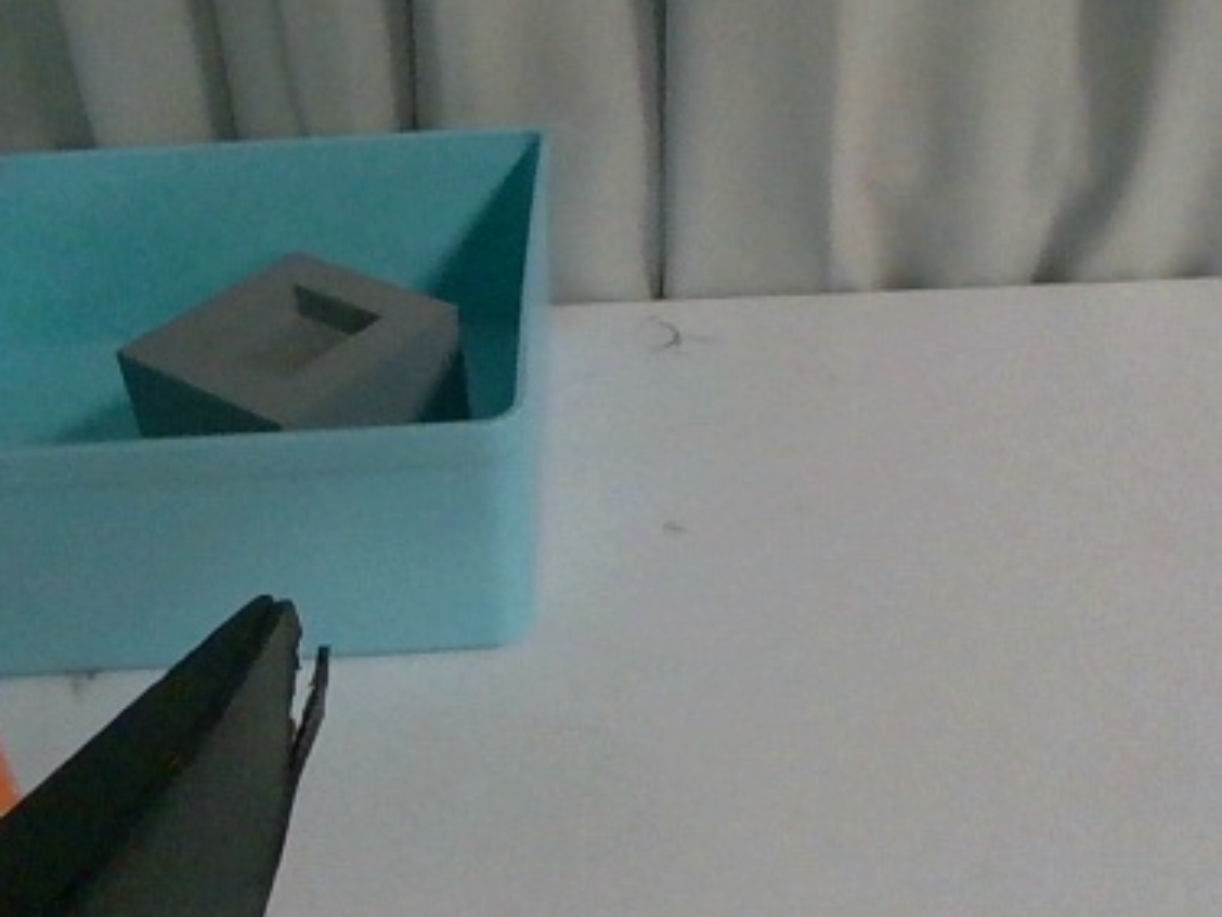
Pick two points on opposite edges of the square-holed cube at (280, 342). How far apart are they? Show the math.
Physical size ~ 12.1 cm
Opposite edges: (121, 351), (458, 333)
Size in the image = sqrt((458 - 121)**2 + (351 - 333)**2) = 337 px
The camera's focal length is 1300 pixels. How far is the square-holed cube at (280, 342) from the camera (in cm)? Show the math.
Distance from the camera = focal length * physical size / size in the image = 1300 * 12.1 / 337 = 46.7 cm
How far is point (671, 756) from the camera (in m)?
0.411
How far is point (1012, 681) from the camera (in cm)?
43.3
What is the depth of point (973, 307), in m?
0.640
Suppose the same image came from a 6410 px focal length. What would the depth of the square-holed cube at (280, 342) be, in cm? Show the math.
Distance from the camera = focal length * physical size / size in the image = 6410 * 12.1 / 337 = 230.2 cm
